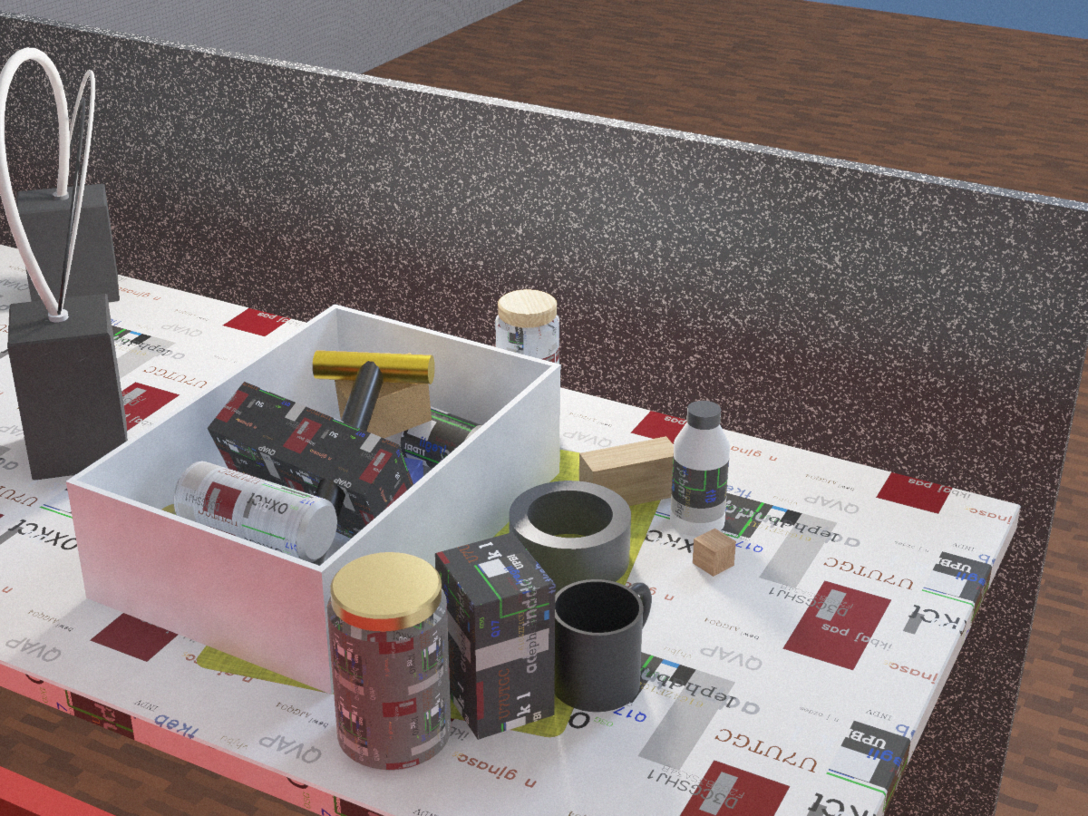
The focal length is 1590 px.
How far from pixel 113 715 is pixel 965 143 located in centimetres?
369.6

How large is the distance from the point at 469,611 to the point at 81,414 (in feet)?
1.768

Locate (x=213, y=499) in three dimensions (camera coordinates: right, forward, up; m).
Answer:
(-0.270, 1.296, -0.074)

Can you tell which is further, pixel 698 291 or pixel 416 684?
pixel 698 291

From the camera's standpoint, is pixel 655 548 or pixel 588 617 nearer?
pixel 588 617

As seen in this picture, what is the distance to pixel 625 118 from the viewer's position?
15.239 feet

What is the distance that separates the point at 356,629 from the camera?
1.128 m

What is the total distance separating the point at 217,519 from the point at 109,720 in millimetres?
180

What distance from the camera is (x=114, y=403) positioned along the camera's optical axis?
1.518 meters

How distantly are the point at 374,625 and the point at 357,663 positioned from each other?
1.46 inches

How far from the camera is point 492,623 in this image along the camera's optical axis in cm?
117.0

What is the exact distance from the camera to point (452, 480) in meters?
1.358

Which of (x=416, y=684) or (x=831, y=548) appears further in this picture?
(x=831, y=548)

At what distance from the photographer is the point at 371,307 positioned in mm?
2017

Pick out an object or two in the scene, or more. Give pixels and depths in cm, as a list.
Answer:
- box (310, 453): 137.1 cm
- can (256, 510): 127.7 cm

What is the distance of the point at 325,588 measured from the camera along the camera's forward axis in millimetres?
1216

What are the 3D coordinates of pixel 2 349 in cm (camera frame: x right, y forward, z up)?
(-60.6, 177.2, 6.5)

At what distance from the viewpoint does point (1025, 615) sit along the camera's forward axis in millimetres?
1770
